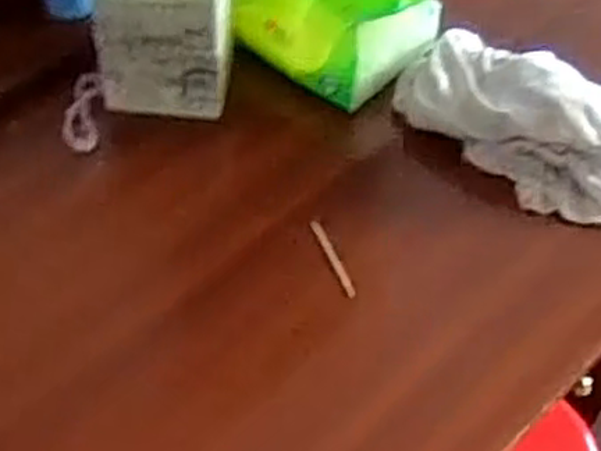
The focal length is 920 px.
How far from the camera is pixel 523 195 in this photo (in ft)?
1.99

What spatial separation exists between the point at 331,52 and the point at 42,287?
25.5cm

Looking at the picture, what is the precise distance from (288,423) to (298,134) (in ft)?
0.72

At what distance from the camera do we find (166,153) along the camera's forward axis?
0.62m

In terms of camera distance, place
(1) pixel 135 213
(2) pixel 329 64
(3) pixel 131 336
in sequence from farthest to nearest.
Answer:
(2) pixel 329 64 → (1) pixel 135 213 → (3) pixel 131 336

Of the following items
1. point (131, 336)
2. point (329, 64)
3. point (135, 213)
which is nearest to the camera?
point (131, 336)

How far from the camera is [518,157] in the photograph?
23.85 inches

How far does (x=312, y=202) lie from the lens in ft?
1.97

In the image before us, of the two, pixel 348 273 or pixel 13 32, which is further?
pixel 13 32

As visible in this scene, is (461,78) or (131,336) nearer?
(131,336)

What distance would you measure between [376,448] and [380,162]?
21.2cm

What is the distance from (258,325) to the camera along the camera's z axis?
539mm

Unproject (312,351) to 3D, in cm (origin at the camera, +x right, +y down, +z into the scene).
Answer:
(0.6, 7.3, 53.2)

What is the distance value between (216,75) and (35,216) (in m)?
0.15

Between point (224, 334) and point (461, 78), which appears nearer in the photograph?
point (224, 334)

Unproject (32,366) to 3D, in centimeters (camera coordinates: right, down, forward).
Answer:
(-15.5, 8.2, 51.8)

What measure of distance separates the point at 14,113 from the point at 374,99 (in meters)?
0.26

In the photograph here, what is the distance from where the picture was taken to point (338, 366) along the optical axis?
52.7 centimetres

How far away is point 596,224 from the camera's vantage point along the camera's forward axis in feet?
1.95

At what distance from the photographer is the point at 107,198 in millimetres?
587

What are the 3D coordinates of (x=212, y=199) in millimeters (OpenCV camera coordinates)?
(-58, -17, 590)

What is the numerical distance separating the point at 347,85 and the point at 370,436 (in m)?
0.26

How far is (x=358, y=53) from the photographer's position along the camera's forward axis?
25.08 inches
